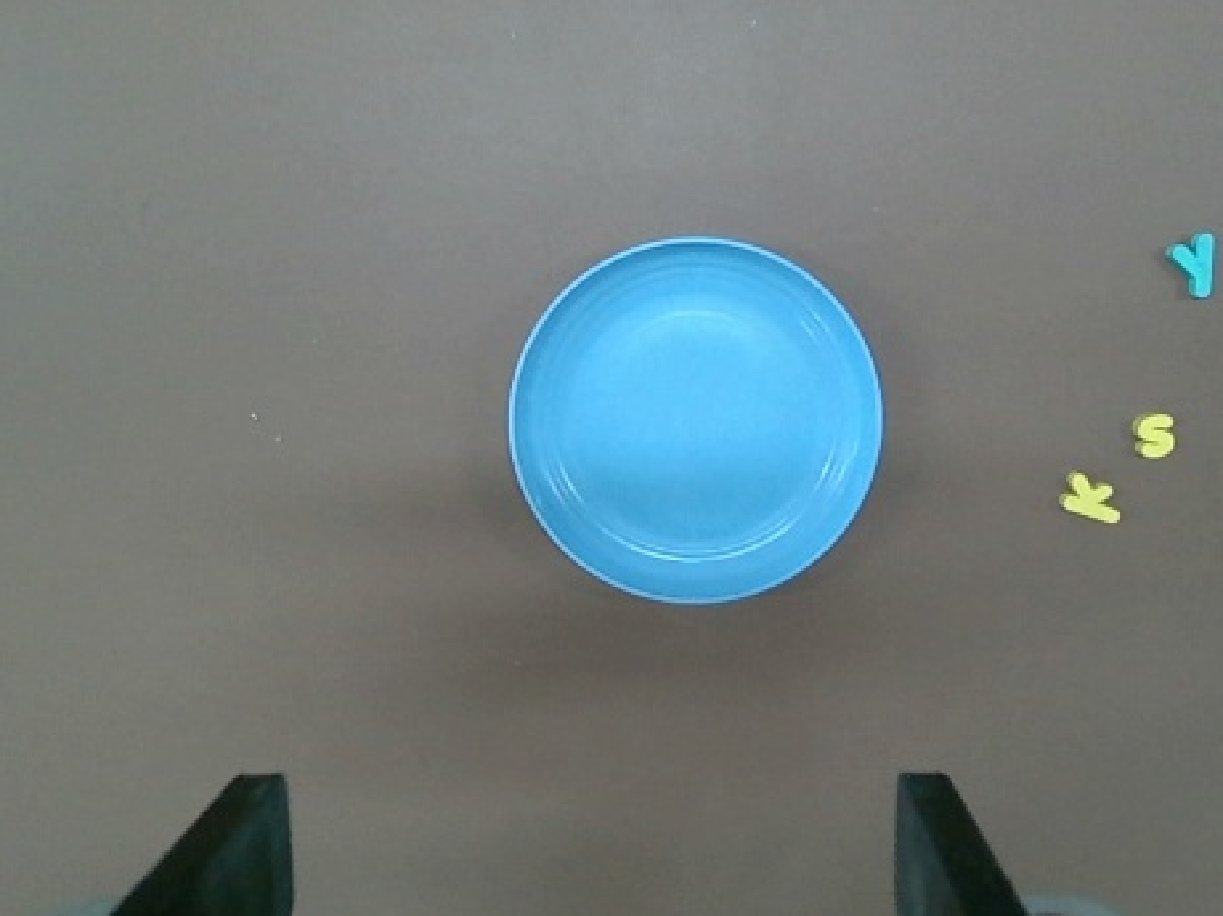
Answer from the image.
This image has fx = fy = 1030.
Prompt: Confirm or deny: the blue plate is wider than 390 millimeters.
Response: Nope.

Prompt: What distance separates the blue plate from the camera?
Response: 563 millimeters or so.

